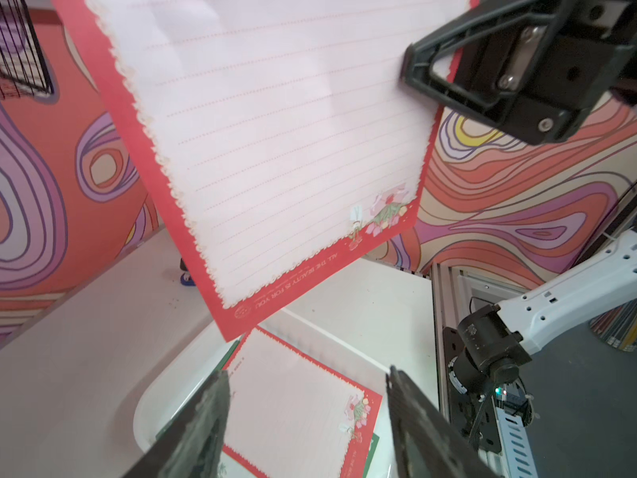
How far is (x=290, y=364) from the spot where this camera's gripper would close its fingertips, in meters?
0.400

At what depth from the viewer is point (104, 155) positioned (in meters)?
0.553

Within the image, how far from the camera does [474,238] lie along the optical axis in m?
0.680

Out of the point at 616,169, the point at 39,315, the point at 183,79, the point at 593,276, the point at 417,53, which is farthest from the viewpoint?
the point at 616,169

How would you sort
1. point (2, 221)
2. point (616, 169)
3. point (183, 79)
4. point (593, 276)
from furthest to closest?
1. point (616, 169)
2. point (2, 221)
3. point (593, 276)
4. point (183, 79)

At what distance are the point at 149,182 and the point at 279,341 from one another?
17.04 inches

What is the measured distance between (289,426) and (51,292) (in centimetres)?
52.7

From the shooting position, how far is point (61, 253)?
511 mm

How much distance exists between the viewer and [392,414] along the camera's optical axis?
9.3 centimetres

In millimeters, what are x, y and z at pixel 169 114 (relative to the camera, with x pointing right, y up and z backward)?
(-57, 44, -98)

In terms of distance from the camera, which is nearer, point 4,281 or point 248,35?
point 248,35

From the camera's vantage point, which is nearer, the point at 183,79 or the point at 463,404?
the point at 183,79

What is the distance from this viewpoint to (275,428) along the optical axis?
1.277ft

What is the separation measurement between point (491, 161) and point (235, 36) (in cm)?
62.7

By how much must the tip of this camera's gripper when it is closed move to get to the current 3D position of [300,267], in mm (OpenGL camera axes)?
(-8, 31, -84)

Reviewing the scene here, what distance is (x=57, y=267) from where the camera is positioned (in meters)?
0.511

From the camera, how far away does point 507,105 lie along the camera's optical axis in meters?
0.168

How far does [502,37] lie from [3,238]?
0.693 meters

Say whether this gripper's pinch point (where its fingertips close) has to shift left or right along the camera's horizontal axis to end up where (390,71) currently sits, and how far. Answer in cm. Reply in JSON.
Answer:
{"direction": "right", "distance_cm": 4.2}

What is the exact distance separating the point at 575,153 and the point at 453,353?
1.405 feet

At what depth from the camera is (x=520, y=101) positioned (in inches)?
6.58

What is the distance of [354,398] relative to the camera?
0.431m

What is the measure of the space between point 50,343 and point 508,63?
26.80 inches

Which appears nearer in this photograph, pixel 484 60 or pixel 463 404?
pixel 484 60

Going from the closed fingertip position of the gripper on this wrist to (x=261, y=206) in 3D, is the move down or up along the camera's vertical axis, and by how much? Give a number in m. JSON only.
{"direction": "up", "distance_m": 0.065}

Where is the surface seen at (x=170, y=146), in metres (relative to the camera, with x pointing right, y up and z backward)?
(-0.059, 0.034, -0.103)

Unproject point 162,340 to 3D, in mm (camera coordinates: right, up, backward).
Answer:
(-282, -171, -470)
